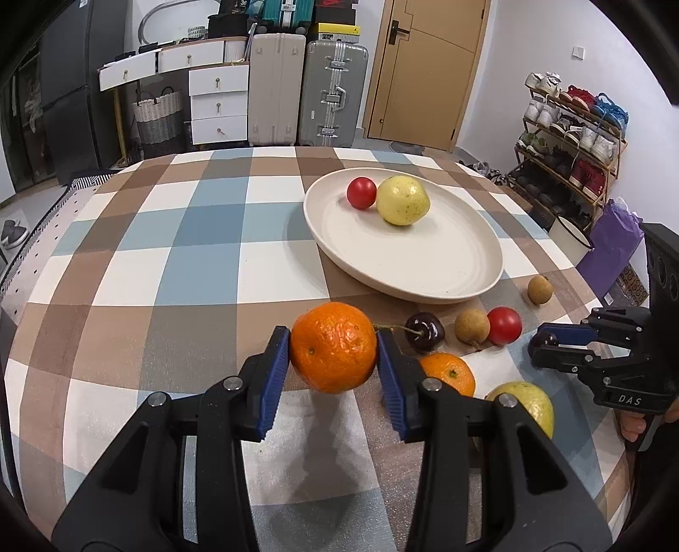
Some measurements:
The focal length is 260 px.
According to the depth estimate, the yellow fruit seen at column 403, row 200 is 25.8 centimetres from the camera.
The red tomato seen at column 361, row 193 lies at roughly 28.9 centimetres from the camera.
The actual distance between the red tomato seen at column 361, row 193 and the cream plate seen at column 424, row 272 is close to 11.6 centimetres.
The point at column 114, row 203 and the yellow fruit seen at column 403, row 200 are 38.7 centimetres apart.
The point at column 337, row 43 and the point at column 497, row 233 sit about 155.0 centimetres from each other.
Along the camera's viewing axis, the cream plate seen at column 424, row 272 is 23.9 centimetres out.
